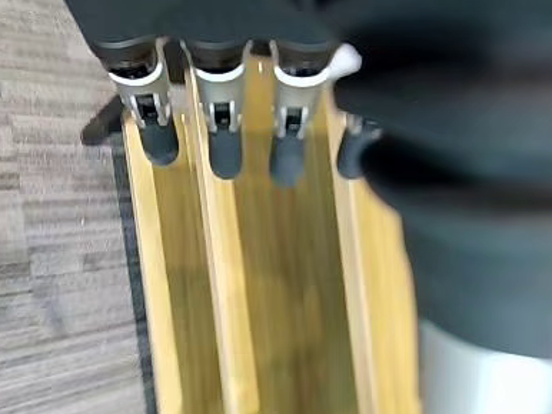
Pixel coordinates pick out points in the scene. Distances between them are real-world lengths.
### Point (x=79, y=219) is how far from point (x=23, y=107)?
roughly 15.7 centimetres

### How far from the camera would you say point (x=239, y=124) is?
roughly 16.9 centimetres

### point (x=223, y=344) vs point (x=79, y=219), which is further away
point (x=79, y=219)

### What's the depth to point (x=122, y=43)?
roughly 10.2 centimetres

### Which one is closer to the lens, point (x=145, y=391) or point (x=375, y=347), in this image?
point (x=375, y=347)

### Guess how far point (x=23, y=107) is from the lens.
roughly 60.4 centimetres

